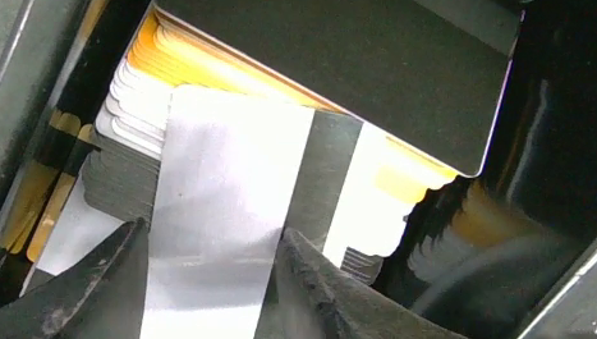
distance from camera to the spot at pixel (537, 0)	150 mm.
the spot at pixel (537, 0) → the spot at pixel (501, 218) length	58 mm.
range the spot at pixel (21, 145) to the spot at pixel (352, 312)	64 mm.
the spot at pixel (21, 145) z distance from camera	94 mm.
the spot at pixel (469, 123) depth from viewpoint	141 mm.
